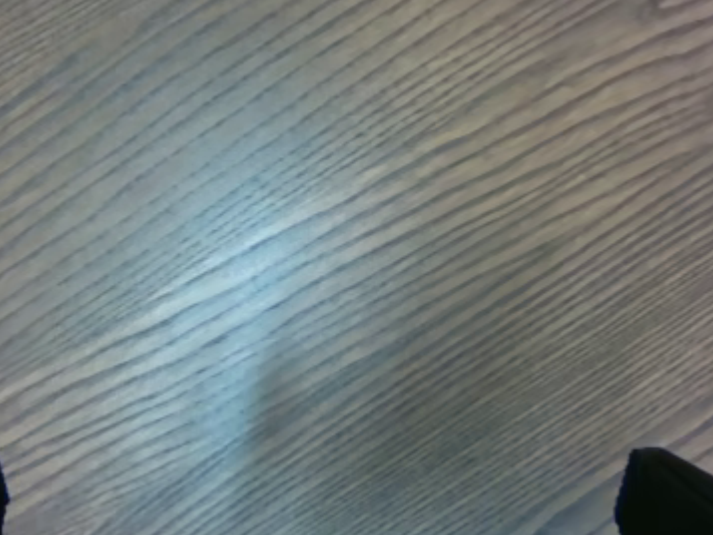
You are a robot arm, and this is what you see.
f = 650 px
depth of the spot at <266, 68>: 29.5 cm.
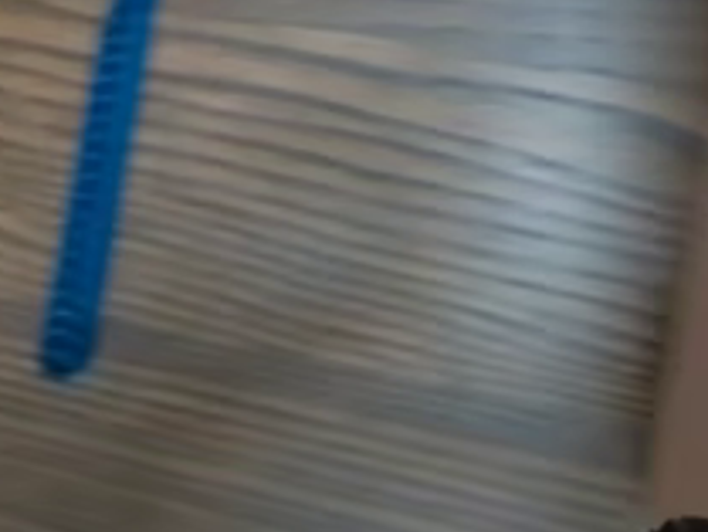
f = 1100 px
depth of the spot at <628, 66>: 24.2 cm.
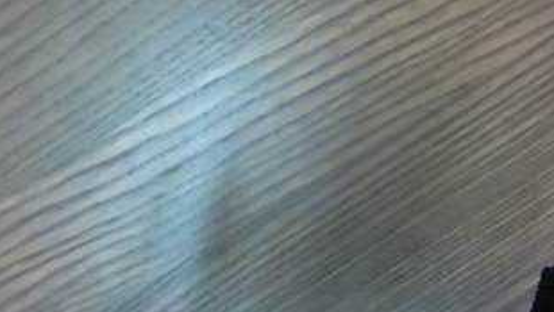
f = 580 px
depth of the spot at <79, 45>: 28.6 cm.
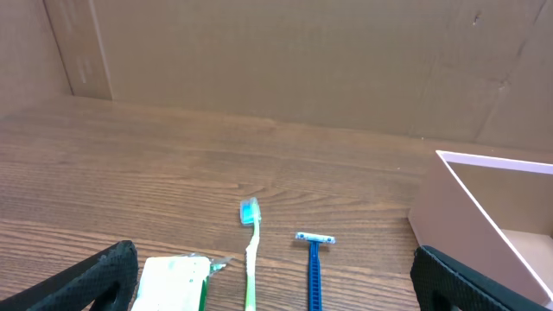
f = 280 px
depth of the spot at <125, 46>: 57.0 cm.
